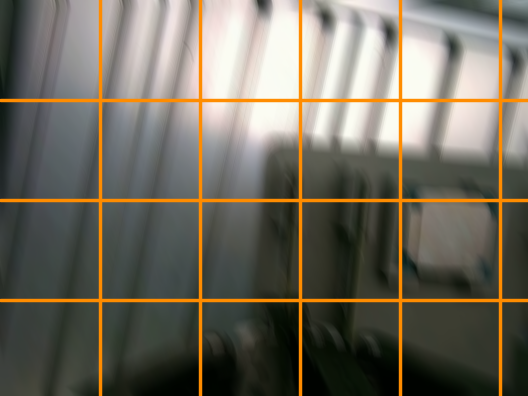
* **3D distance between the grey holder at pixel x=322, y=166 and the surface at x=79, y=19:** 17.1 cm
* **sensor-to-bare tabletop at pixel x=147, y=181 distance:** 19.7 cm
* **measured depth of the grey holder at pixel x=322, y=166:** 19.1 cm
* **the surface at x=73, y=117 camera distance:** 19.5 cm
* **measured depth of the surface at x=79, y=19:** 19.4 cm
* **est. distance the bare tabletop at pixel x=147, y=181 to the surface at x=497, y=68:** 22.5 cm
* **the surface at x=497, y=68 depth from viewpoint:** 19.7 cm
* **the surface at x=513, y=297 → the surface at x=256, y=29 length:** 22.4 cm
